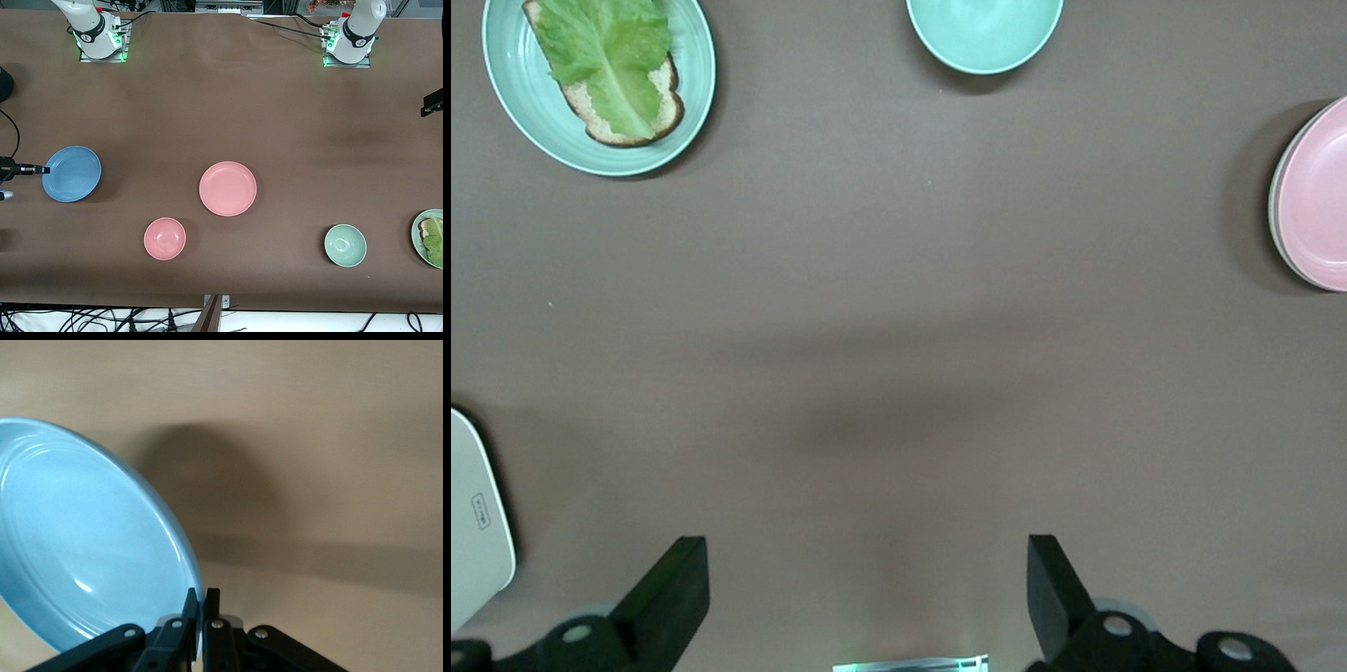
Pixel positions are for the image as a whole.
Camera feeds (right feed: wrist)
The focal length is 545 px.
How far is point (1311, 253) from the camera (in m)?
0.556
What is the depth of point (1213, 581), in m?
0.660
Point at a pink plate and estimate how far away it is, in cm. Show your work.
Position in the image: (1318, 196)
Endpoints: (1307, 124), (1307, 281)
Apparent size = 281 - 124 = 157 px
Physical size: about 15.3 cm
Distance = focal length * physical size / apparent size = 545 * 15.3 / 157 = 53.1 cm
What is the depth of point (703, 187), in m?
0.530
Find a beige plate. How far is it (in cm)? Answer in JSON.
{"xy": [1276, 210], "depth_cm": 53.5}
